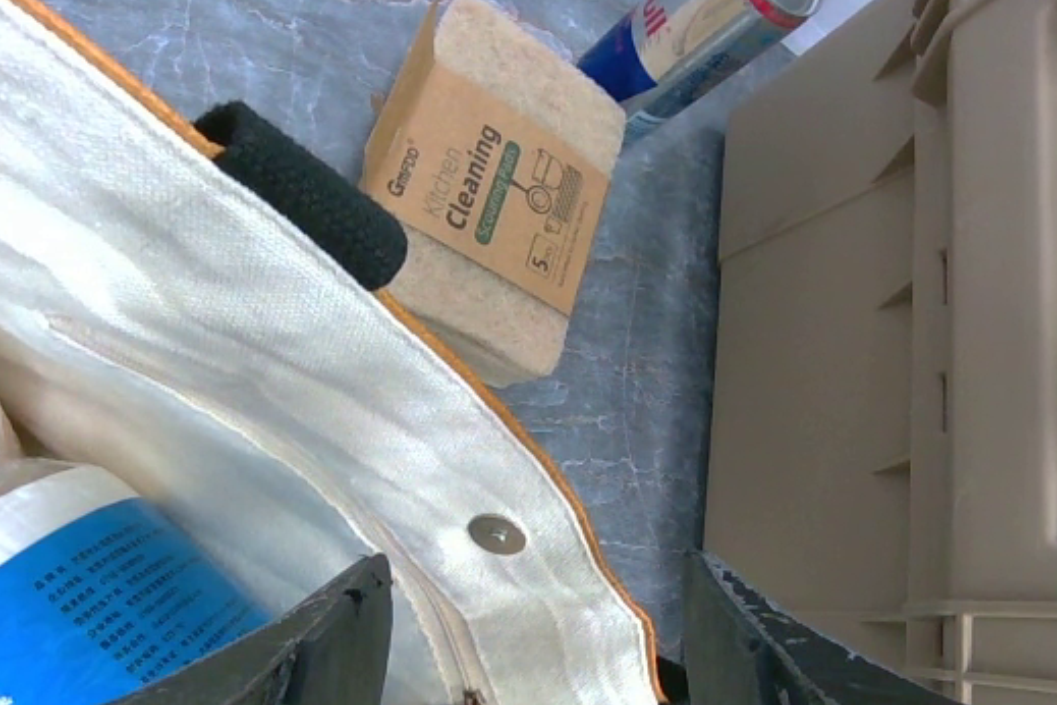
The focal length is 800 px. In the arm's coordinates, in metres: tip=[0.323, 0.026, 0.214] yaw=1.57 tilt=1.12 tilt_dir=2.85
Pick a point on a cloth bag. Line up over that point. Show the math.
Cloth bag: pixel (159, 329)
Going straight down, the gripper lands at: (274, 598)
Offset right in the image ≈ -0.065 m
Offset up in the image ≈ 0.043 m
Image right, in the arm's axes = (cos(yaw), sin(yaw)) = (cos(1.57), sin(1.57)) = (0.001, 1.000)
Image up, in the arm's axes = (-sin(yaw), cos(yaw)) = (-1.000, 0.001)
Move = offset right × image right + offset up × image up = -0.065 × (0.001, 1.000) + 0.043 × (-1.000, 0.001) = (-0.043, -0.065) m
Goal = tip + move = (0.323, 0.026) + (-0.043, -0.065) = (0.280, -0.039) m
Length of the move = √((-0.043)² + (-0.065)²) = 0.078 m
Lined up already (within 0.02 m)? 0.078 ≥ 0.02, so no
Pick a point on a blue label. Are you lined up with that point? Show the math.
Blue label: pixel (110, 604)
Going straight down, the gripper lands at: (274, 598)
Offset right in the image ≈ -0.066 m
Offset up in the image ≈ -0.005 m
Image right, in the arm's axes = (cos(yaw), sin(yaw)) = (cos(1.57), sin(1.57)) = (0.001, 1.000)
Image up, in the arm's axes = (-sin(yaw), cos(yaw)) = (-1.000, 0.001)
Move = offset right × image right + offset up × image up = -0.066 × (0.001, 1.000) + (-0.005) × (-1.000, 0.001) = (0.005, -0.066) m
Goal = tip + move = (0.323, 0.026) + (0.005, -0.066) = (0.328, -0.040) m
Length of the move = √(0.005² + (-0.066)²) = 0.066 m
Lined up (within 0.02 m)? 0.066 ≥ 0.02, so no
